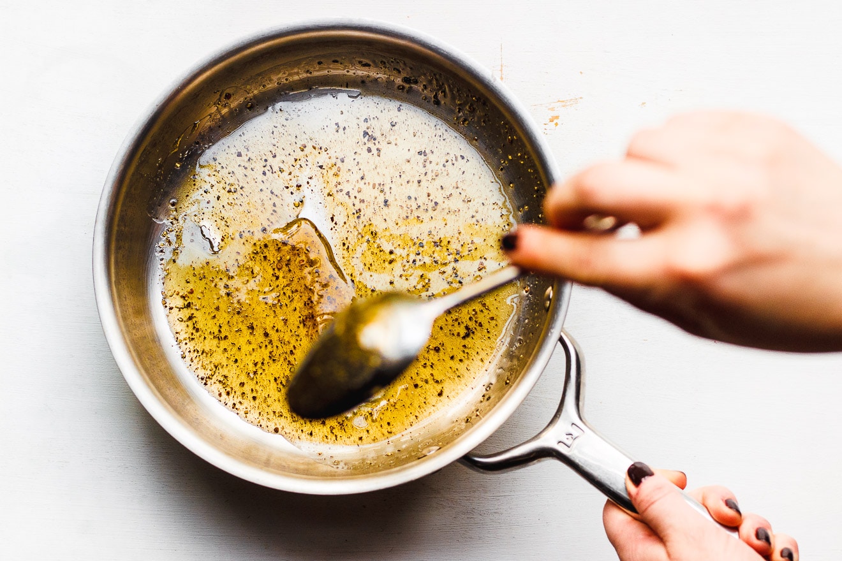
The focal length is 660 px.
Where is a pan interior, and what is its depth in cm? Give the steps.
Pixel: (228, 117)
Endpoints: (231, 457), (370, 33)
Span in pixels = sqrt((370 - 231)^2 + (457 - 33)^2) = 446 px
Physical span: about 20.6 cm
Depth = focal length * physical span / span in pixels = 660 * 20.6 / 446 = 30.5 cm
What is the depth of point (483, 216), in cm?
31.1
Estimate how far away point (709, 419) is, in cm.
31.6
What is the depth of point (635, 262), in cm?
17.7
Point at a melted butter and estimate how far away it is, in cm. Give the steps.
Pixel: (333, 252)
Endpoints: (171, 324), (500, 189)
Span in pixels = sqrt((500 - 171)^2 + (324 - 189)^2) = 356 px
Physical span: about 16.6 cm
Depth = focal length * physical span / span in pixels = 660 * 16.6 / 356 = 30.8 cm
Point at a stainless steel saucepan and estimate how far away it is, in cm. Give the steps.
Pixel: (215, 121)
Endpoints: (165, 96), (700, 508)
Span in pixels = sqrt((700 - 165)^2 + (508 - 96)^2) = 675 px
Physical span: about 30.0 cm
Depth = focal length * physical span / span in pixels = 660 * 30.0 / 675 = 29.3 cm
